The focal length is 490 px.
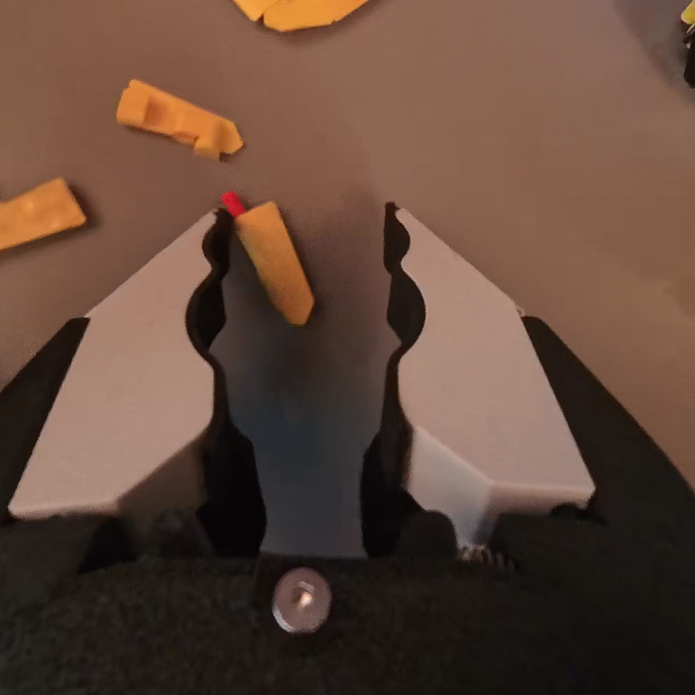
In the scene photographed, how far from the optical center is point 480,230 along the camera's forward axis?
17.1cm

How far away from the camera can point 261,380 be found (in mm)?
152

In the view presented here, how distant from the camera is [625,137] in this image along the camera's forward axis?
186 mm

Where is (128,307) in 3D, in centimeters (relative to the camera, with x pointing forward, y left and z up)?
(9.2, 4.2, 0.8)

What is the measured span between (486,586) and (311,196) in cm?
12.6

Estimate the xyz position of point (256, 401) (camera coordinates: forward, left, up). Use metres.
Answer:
(0.151, 0.028, -0.014)

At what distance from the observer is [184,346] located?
8.5 centimetres

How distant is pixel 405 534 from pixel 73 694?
3.6 cm

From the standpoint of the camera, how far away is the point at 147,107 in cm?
13.6

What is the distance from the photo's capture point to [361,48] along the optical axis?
159 millimetres

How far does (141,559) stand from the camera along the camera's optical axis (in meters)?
0.071

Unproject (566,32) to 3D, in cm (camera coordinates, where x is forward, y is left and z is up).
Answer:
(18.1, -8.6, 12.5)

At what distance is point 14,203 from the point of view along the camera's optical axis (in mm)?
126

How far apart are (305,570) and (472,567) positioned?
0.018 metres

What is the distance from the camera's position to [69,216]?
13.0 centimetres
